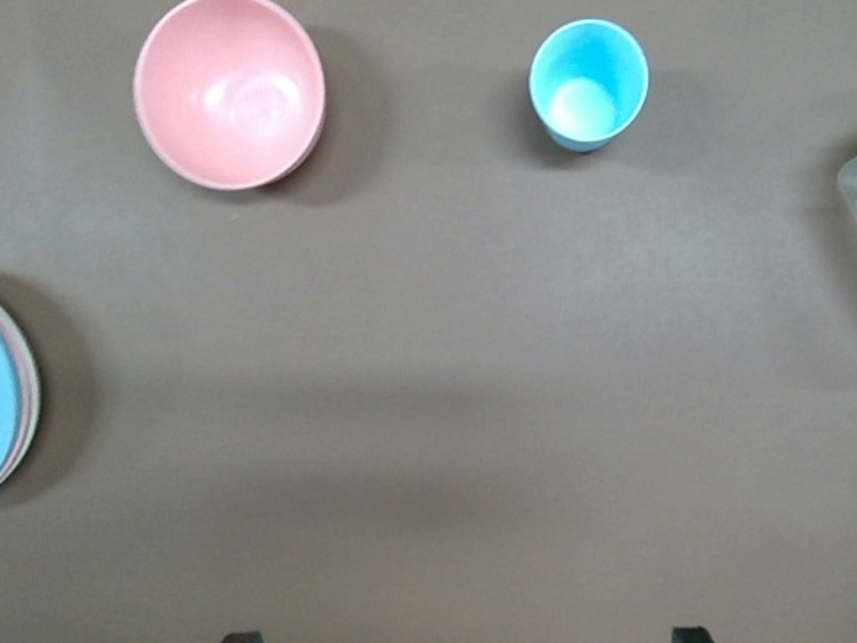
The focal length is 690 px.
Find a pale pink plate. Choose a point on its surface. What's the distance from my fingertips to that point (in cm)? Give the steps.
Where the fingertips would meet: pixel (471, 638), depth ≈ 16.4 cm
Pale pink plate: pixel (229, 70), depth ≈ 52.9 cm
Ahead = object depth - fingertip depth = 52.9 - 16.4 = 36.5 cm
Right of the fingertips ≈ -21.1 cm
Down from the fingertips ≈ -30.4 cm
Straight-line distance = √(ahead² + right² + down²) = √(36.5² + (-21.1)² + (-30.4)²) = 52.0 cm
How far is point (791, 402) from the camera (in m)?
0.55
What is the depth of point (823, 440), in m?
0.55
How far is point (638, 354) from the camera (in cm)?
55.0
